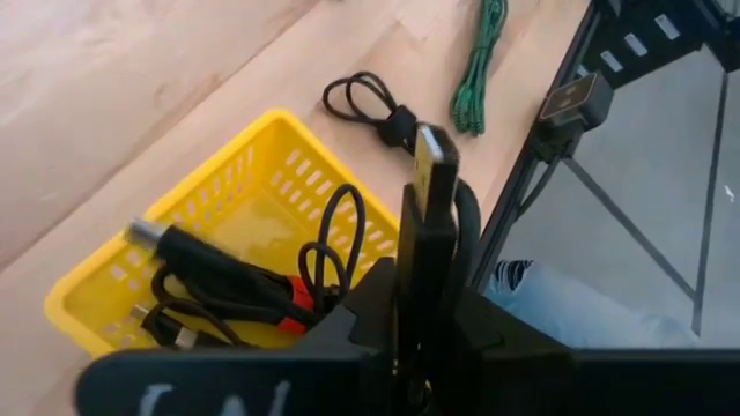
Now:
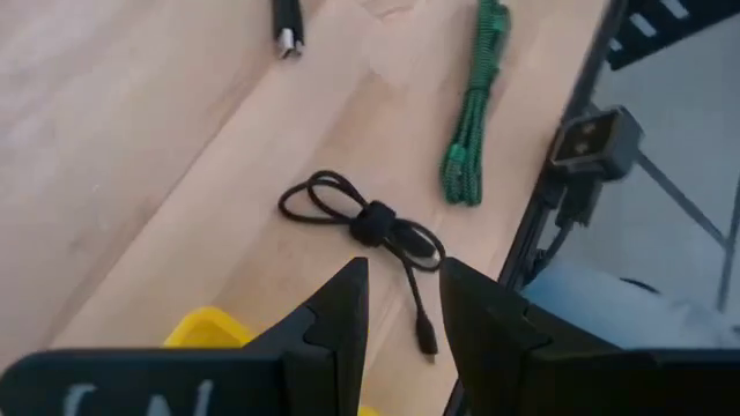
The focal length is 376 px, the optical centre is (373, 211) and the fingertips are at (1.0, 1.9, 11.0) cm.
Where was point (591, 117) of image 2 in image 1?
[573, 83]
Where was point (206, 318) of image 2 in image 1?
[280, 117]
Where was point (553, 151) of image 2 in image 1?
[541, 111]
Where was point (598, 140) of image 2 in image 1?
[579, 96]
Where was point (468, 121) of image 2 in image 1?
[474, 70]
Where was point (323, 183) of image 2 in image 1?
[362, 82]
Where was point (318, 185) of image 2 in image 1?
[358, 83]
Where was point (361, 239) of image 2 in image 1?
[385, 141]
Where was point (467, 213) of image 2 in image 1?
[472, 142]
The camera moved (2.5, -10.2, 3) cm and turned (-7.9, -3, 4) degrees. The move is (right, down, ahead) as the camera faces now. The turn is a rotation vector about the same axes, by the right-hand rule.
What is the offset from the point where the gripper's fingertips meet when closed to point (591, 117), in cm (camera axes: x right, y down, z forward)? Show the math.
In image 1: (573, 83)
Lens distortion: small
Without the rotation = (573, 83) rotated by (7.9, 3, -4) degrees = (601, 1)
Disparity in y = 1 - 117 = -116 px
Pixels from centre = 1 - 211 = -210 px
Depth = (focal length * move down - pixels from centre * move ahead) / disparity = (376 * (-10.2) - (-210) * 3) / (-116) = (-3835.2 - (-630)) / (-116) = -3205.2 / (-116) = 27.6 cm
Right of the camera ~ 16.2 cm
Down from the camera ~ -7.1 cm
From the fingertips = (right, down, depth) - fingertips = (16.2, -7.1, 27.6) - (1.0, 1.9, 11.0) = (15.2, -9.0, 16.6) cm
Would the fingertips close on that exact spot? no
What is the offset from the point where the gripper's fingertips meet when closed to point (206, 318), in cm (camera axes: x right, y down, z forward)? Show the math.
In image 1: (280, 117)
Lens distortion: small
Without the rotation = (280, 117) rotated by (7.9, 3, -4) degrees = (289, 68)
Disparity in y = 68 - 318 = -250 px
Pixels from centre = 68 - 211 = -143 px
Depth = (focal length * move down - pixels from centre * move ahead) / disparity = (376 * (-10.2) - (-143) * 3) / (-250) = (-3835.2 - (-429)) / (-250) = -3406.2 / (-250) = 13.6 cm
Right of the camera = (x - centre x) * depth / focal length = (206 - 373) * 13.6 / 376 = -6.0 cm
Down from the camera = (y - centre y) * depth / focal length = (318 - 211) * 13.6 / 376 = 3.9 cm
From the fingertips = (right, down, depth) - fingertips = (-6.0, 3.9, 13.6) - (1.0, 1.9, 11.0) = (-7.0, 2.0, 2.6) cm
Would the fingertips close on that exact spot? no
